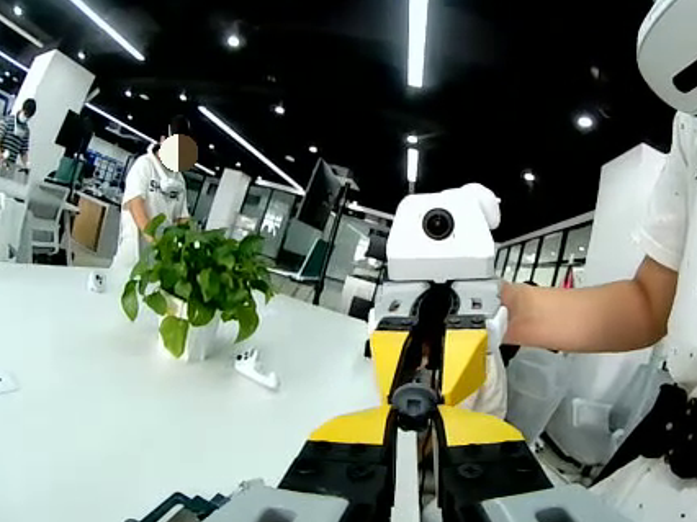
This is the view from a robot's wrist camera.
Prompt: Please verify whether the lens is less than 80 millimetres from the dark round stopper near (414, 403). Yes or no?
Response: No.

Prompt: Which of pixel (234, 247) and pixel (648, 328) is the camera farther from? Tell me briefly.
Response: Pixel (234, 247), by depth.

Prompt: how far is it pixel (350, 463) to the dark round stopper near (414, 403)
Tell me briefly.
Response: Straight line: 52 millimetres.

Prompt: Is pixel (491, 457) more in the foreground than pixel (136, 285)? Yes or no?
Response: Yes.

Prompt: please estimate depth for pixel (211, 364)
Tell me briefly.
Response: Maybe 705 millimetres.

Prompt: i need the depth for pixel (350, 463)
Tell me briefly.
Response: Somewhere near 75 millimetres.

